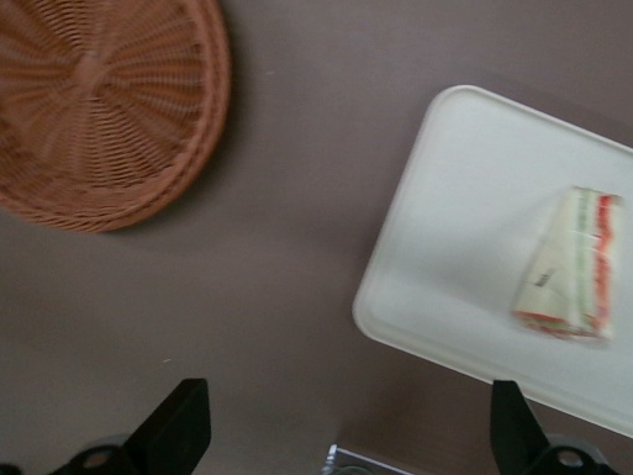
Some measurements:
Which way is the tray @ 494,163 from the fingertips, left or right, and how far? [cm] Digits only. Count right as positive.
+11.3
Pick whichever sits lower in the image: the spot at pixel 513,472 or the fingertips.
the spot at pixel 513,472
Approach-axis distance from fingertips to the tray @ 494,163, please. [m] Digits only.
0.305
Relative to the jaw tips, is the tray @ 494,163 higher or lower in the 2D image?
higher
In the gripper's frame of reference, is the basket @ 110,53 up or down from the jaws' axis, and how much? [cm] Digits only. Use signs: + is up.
+17.1
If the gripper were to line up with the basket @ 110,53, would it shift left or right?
left
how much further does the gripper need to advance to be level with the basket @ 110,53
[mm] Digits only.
319
